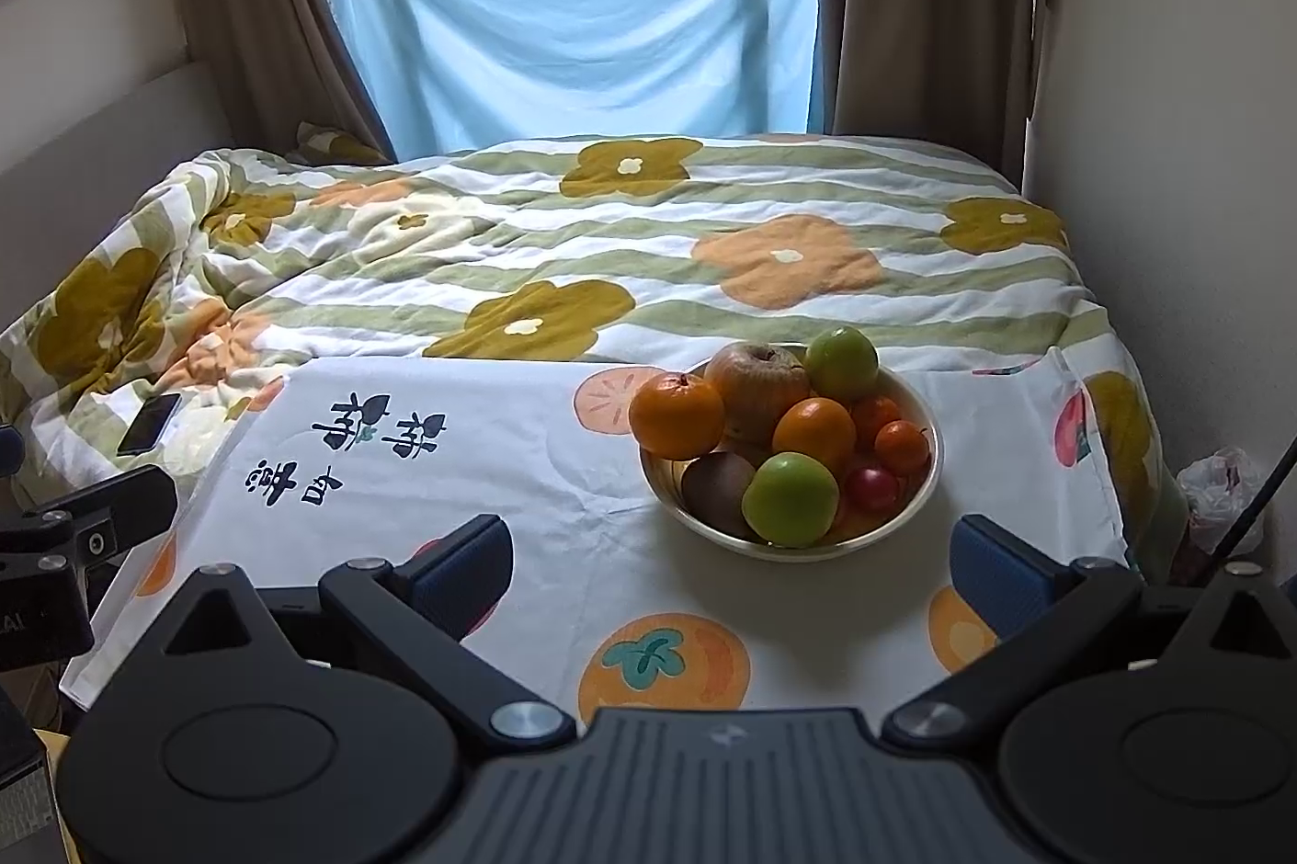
object width the large orange at (677, 414): 6.0cm
the dark phone at (156, 410) vs the large orange at (677, 414) closest: The large orange
